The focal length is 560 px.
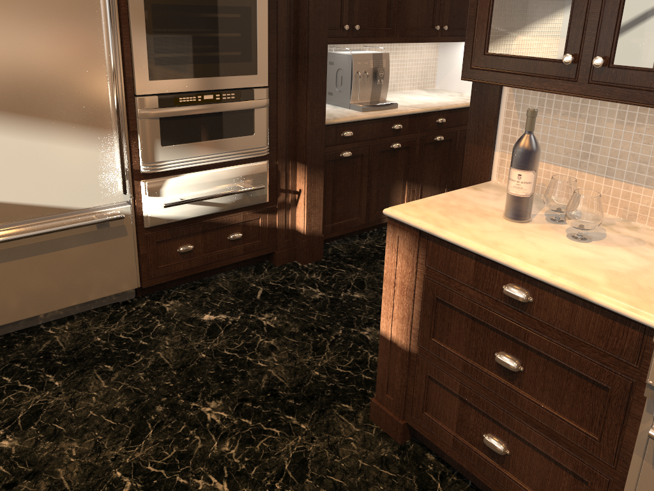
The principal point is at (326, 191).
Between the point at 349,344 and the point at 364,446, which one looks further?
the point at 349,344

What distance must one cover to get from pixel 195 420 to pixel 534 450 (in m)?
1.28

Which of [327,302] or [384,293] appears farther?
[327,302]

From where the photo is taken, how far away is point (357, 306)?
3.13m

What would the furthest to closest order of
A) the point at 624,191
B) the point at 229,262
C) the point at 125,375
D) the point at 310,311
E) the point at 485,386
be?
the point at 229,262 > the point at 310,311 > the point at 125,375 > the point at 624,191 > the point at 485,386

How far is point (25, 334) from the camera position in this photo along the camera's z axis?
278 centimetres

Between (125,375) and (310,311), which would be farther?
(310,311)

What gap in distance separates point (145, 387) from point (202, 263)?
3.07 ft

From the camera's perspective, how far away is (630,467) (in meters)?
1.43

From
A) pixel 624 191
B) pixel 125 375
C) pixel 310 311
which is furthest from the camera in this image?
pixel 310 311

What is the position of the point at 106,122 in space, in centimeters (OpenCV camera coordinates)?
(-105, -33, 270)

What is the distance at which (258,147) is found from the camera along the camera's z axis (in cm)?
327

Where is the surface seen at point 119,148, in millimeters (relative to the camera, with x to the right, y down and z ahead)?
(-1006, -210, 2729)

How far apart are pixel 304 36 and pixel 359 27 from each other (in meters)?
0.73

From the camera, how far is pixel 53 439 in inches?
83.5

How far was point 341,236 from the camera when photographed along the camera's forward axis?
403cm

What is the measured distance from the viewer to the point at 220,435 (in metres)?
2.16

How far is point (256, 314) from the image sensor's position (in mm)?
3014

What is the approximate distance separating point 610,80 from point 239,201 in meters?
2.15

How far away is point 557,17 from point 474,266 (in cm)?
80

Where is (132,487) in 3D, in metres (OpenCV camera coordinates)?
(-0.66, 1.01, 1.92)

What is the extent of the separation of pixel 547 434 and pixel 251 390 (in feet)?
4.10

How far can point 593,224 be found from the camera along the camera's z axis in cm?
170
